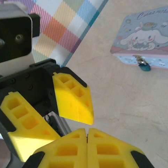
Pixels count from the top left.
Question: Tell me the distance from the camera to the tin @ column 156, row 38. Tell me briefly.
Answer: It's about 12.0 inches away.

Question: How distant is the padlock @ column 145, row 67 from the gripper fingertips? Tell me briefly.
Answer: My estimate: 12.6 inches.

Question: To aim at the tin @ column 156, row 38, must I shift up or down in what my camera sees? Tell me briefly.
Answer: Head up to aim at the tin @ column 156, row 38.

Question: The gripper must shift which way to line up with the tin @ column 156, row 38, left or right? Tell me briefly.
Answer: Pretty sure it's right.

